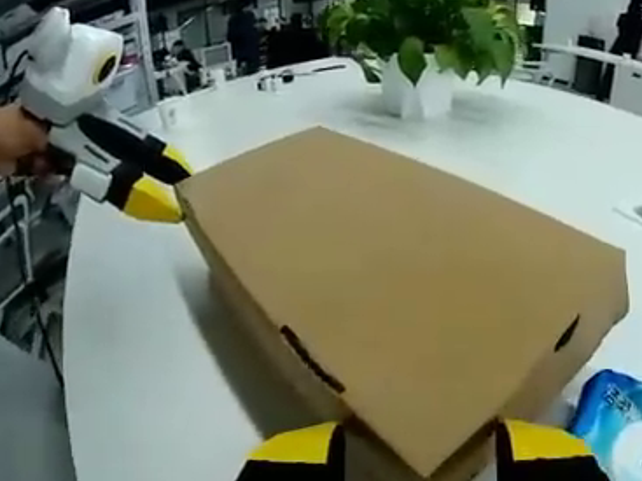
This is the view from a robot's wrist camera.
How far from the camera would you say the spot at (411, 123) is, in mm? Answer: 625mm
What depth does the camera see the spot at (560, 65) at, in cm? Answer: 352.2cm
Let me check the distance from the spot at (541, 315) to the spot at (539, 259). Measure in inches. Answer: 1.4in
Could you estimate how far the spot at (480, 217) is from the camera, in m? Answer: 0.181m
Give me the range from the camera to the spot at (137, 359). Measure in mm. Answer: 269mm
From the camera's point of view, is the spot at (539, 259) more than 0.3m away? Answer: no
